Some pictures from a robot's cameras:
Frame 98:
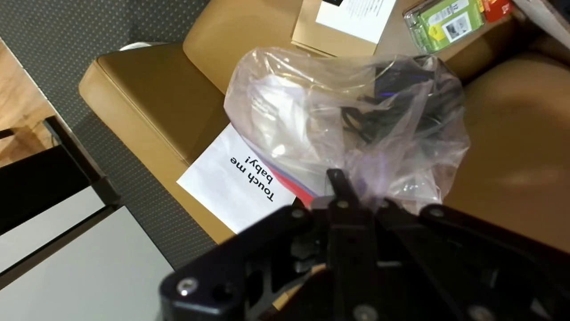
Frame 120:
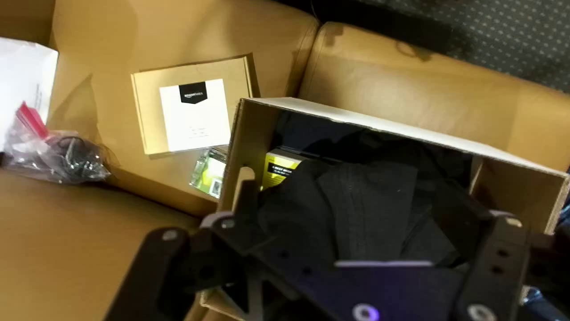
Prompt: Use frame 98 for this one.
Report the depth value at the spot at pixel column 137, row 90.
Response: 663 mm

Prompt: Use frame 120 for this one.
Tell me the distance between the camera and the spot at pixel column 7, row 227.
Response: 550 mm

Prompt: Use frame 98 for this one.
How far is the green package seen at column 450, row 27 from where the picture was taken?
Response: 577 mm

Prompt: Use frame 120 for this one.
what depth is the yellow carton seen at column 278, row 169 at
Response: 616 mm

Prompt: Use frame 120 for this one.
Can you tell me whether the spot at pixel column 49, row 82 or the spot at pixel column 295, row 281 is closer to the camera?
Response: The spot at pixel column 295, row 281

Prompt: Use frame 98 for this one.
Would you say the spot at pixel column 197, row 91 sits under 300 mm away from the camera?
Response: Nope

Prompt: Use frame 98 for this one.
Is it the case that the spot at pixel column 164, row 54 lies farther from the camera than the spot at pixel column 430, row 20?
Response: Yep

